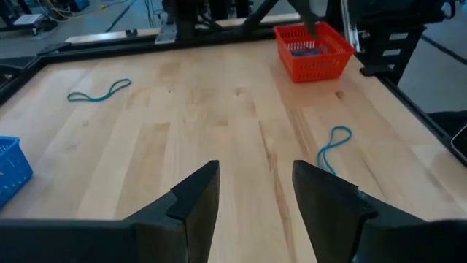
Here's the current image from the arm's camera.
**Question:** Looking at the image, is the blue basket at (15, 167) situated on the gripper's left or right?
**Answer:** left

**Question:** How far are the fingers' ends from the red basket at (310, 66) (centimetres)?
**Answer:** 35 centimetres

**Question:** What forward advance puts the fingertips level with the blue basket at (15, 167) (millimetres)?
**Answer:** 163 millimetres

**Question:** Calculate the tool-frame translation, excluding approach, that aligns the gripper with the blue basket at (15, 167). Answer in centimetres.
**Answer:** 28 centimetres left; 8 centimetres down

